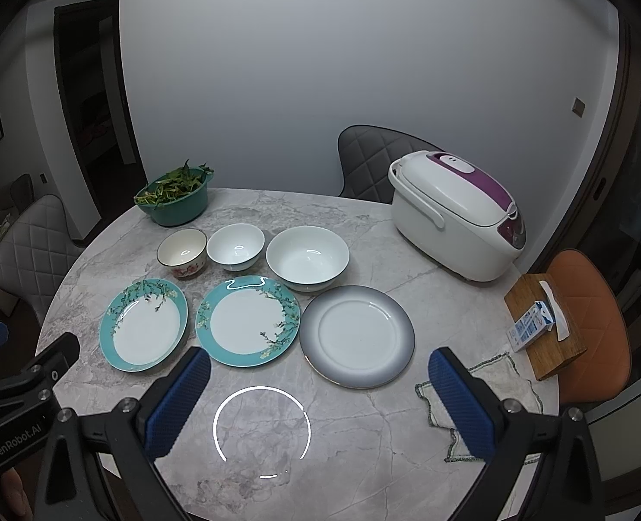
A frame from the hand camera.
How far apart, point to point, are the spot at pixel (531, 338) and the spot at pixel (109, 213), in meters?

About 2.865 m

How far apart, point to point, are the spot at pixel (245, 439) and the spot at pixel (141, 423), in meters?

About 0.342 m

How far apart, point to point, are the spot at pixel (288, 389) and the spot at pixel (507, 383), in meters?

About 0.409 m

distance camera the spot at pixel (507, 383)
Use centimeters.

About 36.9 cm

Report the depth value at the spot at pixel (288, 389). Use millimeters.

About 383 mm

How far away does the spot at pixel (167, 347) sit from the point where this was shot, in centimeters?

About 40.9 cm

